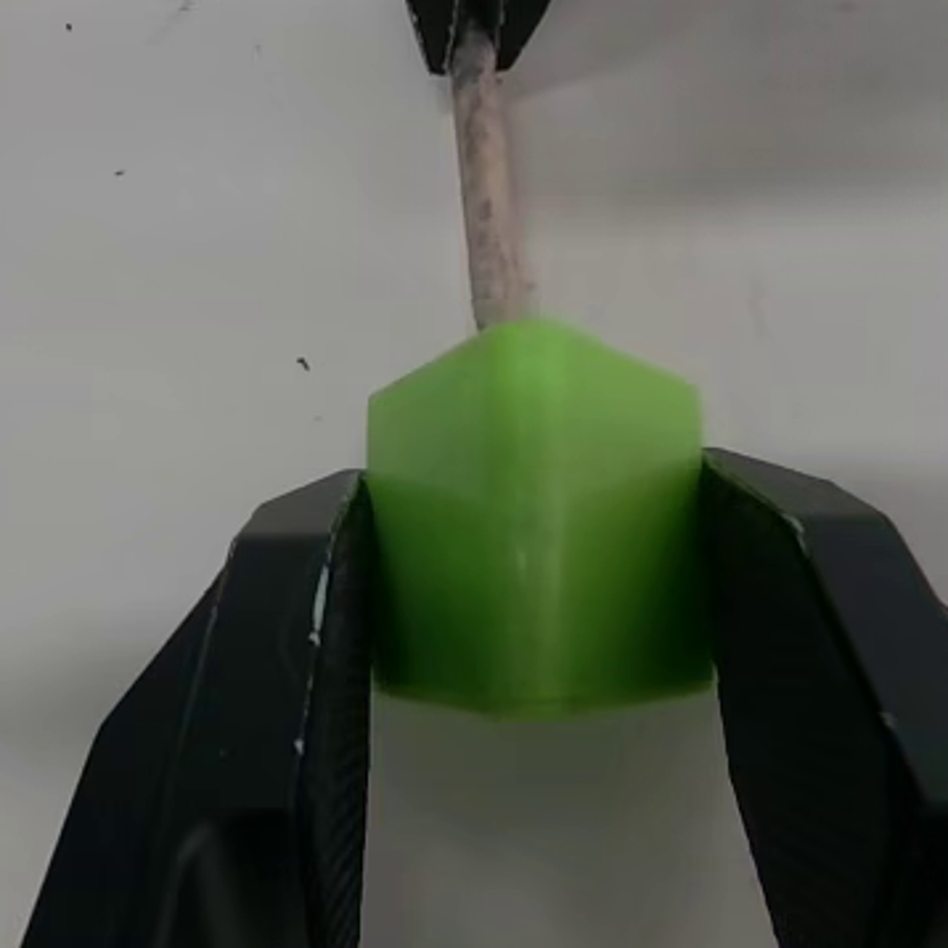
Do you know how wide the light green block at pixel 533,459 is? Roughly 2.8 cm.
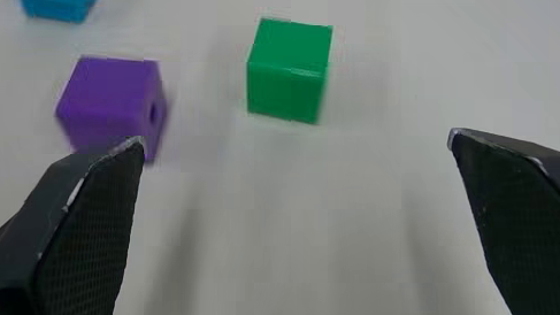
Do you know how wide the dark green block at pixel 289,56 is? Roughly 2.9 cm.
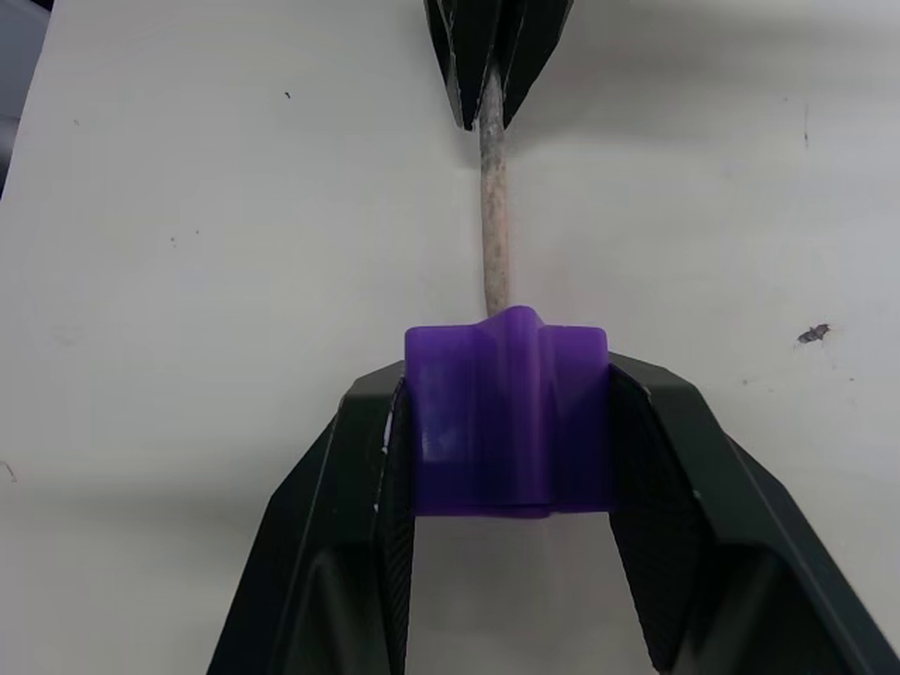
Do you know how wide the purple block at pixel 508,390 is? Roughly 2.9 cm.
